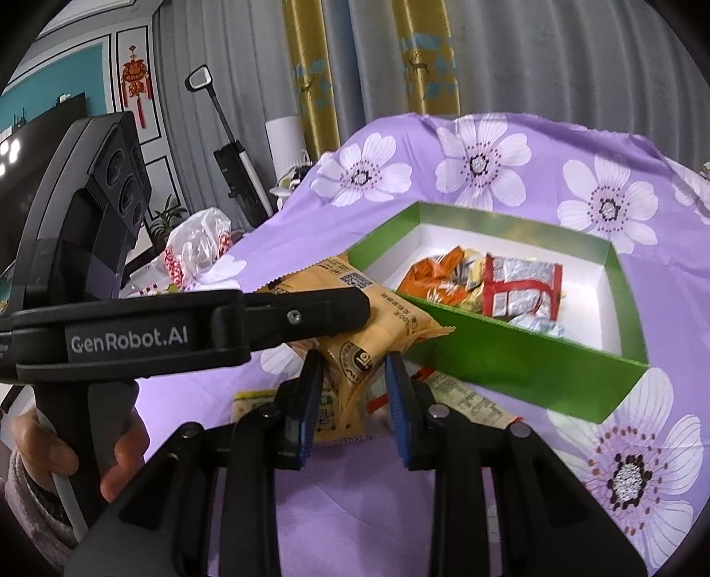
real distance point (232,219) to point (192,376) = 1.790 meters
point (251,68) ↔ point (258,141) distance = 0.449 meters
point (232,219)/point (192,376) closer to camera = point (192,376)
